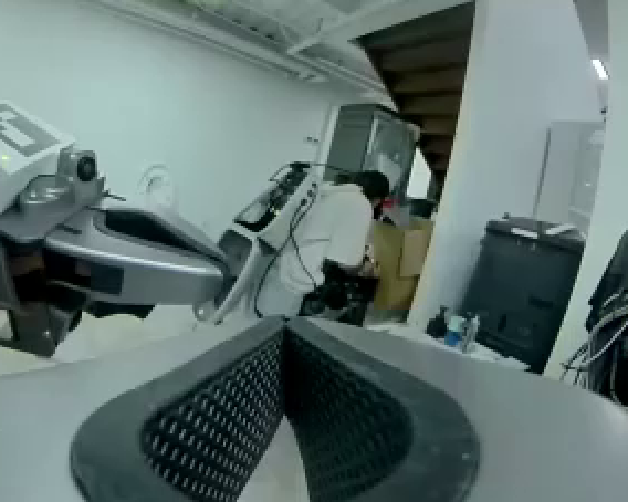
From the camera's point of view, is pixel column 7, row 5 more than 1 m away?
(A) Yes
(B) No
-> (A) Yes
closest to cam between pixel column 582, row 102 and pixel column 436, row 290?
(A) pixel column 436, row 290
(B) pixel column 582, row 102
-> (A) pixel column 436, row 290
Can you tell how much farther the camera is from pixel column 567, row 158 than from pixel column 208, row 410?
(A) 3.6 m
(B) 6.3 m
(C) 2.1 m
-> (C) 2.1 m
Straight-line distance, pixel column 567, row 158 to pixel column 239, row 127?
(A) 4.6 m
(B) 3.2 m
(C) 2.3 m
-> (B) 3.2 m
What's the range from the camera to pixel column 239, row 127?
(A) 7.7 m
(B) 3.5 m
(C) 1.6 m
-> (B) 3.5 m
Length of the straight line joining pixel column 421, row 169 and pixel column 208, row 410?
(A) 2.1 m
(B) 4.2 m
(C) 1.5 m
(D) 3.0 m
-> (B) 4.2 m
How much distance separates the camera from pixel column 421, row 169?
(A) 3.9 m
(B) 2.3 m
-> (A) 3.9 m
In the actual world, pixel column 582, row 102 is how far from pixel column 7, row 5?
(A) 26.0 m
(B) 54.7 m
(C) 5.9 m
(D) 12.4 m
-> (C) 5.9 m
